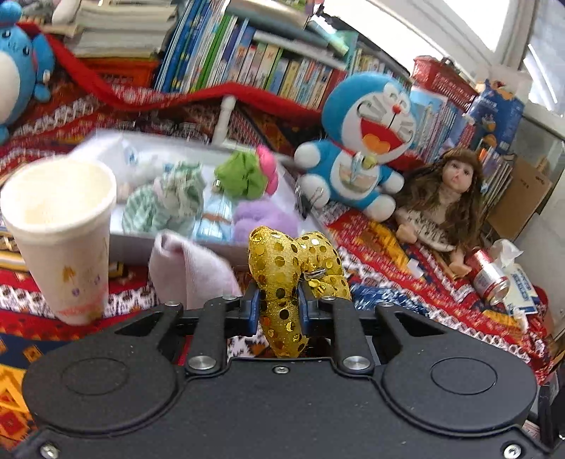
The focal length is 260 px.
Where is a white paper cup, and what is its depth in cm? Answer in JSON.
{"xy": [57, 204], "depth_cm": 12.4}
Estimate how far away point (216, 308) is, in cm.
9.5
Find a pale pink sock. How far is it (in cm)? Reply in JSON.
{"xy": [187, 273], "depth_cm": 15.8}
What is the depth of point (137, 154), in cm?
24.4
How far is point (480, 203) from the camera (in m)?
0.427
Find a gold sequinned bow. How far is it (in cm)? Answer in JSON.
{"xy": [279, 258], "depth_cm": 13.4}
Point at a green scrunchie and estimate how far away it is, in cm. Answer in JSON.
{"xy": [242, 179], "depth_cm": 31.6}
